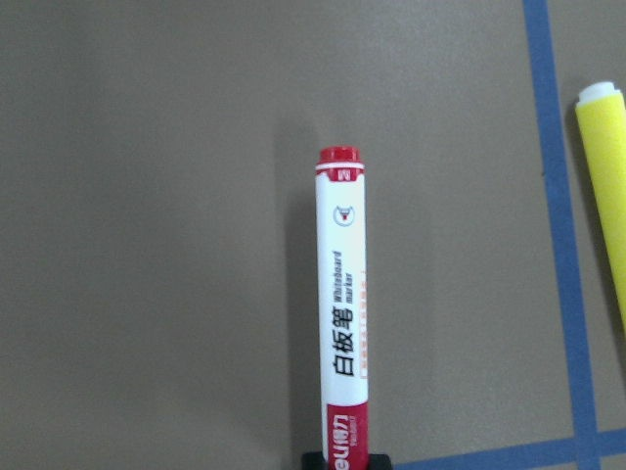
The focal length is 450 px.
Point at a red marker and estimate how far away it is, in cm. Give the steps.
Pixel: (339, 178)
Edges: (318, 309), (365, 308)
Size in pixels = sqrt((365 - 318)^2 + (309 - 308)^2) = 47 px
Physical size: about 1.4 cm
Depth = focal length * physical size / size in pixels = 450 * 1.4 / 47 = 13.4 cm
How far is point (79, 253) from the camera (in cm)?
16.4
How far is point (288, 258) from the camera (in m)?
0.170
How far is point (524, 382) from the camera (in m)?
0.176
